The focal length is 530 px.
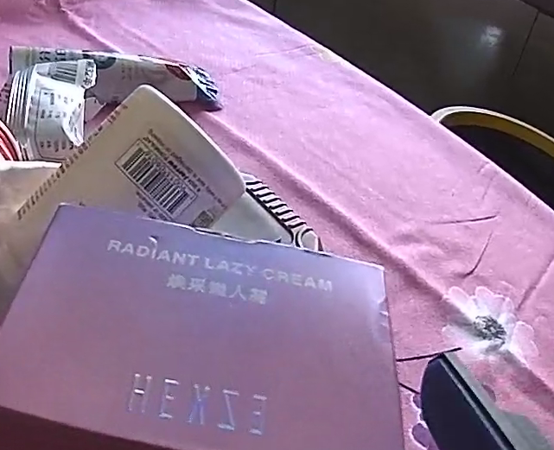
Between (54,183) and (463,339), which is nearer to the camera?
(54,183)

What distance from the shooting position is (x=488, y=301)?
0.789 feet

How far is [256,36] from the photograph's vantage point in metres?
0.406

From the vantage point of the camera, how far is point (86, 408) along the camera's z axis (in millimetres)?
79

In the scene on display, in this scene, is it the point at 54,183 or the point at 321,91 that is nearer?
the point at 54,183

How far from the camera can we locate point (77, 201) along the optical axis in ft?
0.446

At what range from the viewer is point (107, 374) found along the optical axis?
8.5cm

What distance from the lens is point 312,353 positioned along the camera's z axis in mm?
99

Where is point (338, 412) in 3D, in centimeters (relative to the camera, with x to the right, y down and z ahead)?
(1.2, 3.3, 9.1)

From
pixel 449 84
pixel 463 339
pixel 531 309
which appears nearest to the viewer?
pixel 463 339

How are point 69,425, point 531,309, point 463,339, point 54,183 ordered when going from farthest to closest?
point 531,309 → point 463,339 → point 54,183 → point 69,425

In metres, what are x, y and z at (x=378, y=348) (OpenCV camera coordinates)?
(0.021, 0.025, 0.104)

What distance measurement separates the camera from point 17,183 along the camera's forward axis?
5.45 inches

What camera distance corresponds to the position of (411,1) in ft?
2.427

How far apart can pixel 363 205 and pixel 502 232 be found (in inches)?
3.44

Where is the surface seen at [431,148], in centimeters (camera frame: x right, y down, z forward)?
(10.2, -4.9, 33.7)

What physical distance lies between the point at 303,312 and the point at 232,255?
20mm

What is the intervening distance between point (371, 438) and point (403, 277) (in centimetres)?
15.6

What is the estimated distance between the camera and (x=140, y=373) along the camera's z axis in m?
0.087

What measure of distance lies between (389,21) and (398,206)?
23.32 inches

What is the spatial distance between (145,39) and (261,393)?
0.333 m

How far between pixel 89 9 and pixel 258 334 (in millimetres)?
366

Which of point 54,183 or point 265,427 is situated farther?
point 54,183
